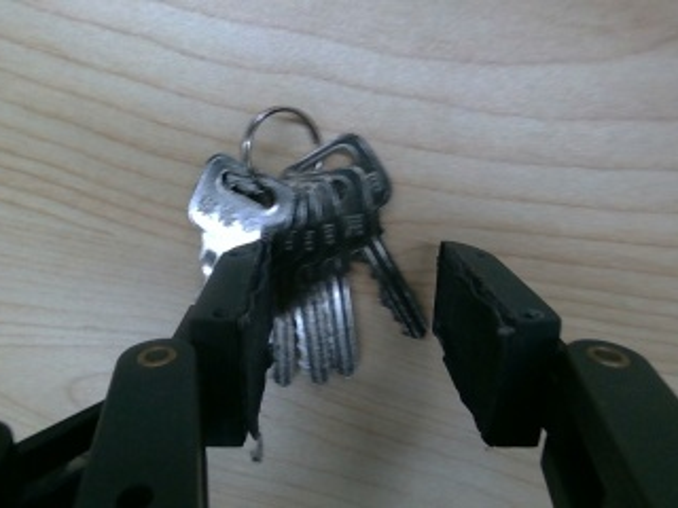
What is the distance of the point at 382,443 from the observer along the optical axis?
12.2 cm

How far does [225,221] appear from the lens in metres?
0.103

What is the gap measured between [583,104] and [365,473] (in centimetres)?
10.6

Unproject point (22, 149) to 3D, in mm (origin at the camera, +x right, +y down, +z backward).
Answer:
(-77, -25, -108)

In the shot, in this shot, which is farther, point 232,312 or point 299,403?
point 299,403

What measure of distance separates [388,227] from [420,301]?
20 mm

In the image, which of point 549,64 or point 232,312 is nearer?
point 232,312

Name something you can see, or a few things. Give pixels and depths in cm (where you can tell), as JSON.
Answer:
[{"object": "desk", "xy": [28, 159], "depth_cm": 10.8}, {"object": "split ring", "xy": [278, 121]}]

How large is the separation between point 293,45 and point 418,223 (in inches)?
1.98

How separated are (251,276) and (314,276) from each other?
0.027 metres

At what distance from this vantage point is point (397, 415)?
0.396 ft

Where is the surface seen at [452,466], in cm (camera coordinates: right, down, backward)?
(3.0, 5.7, -12.3)

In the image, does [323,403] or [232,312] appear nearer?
[232,312]

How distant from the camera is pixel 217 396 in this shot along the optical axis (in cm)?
7.1

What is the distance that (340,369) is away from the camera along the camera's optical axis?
0.381ft

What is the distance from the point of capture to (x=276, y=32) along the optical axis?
104 mm

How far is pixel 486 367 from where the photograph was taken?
76 mm

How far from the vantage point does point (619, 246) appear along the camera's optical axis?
11.4 centimetres
